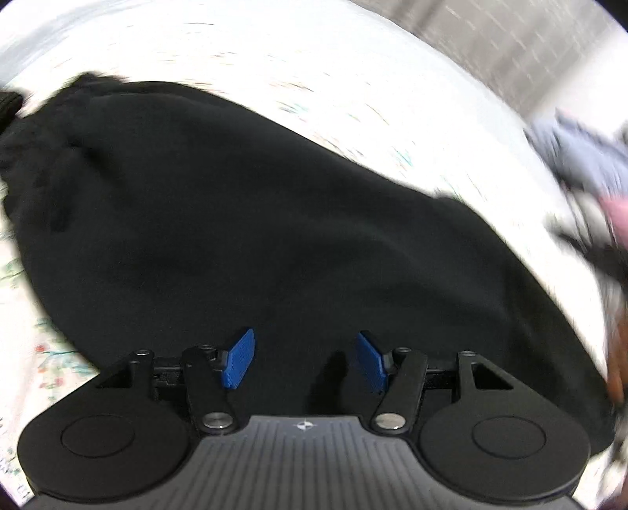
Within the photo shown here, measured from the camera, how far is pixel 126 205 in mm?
138

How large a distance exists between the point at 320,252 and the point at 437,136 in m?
0.314

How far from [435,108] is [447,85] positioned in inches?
10.33

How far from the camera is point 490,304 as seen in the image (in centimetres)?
19.1

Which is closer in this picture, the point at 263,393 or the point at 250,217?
the point at 263,393

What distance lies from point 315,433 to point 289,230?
0.398 feet

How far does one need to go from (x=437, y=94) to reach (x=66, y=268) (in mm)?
625

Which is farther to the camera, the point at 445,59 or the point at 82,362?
the point at 445,59

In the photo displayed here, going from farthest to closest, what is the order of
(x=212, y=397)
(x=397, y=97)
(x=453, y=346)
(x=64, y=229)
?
(x=397, y=97)
(x=453, y=346)
(x=64, y=229)
(x=212, y=397)

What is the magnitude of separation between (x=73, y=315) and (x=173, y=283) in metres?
0.061

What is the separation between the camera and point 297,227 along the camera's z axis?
0.165m

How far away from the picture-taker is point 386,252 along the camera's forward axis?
7.07 inches

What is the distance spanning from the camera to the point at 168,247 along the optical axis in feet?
0.458

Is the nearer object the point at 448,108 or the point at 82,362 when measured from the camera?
the point at 82,362

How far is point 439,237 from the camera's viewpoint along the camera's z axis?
197 mm

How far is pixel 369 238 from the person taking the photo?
179mm

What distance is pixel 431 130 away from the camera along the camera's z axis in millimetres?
347

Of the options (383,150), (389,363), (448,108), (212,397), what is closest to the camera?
(212,397)

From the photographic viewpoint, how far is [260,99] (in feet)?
0.806

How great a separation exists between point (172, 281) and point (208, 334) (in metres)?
0.032

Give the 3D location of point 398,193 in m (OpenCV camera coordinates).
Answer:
(0.071, -0.058, 0.199)

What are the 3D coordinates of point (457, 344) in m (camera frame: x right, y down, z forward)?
(0.103, 0.047, 0.170)

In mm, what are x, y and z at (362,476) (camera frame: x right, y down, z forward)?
(11, 38, 44)
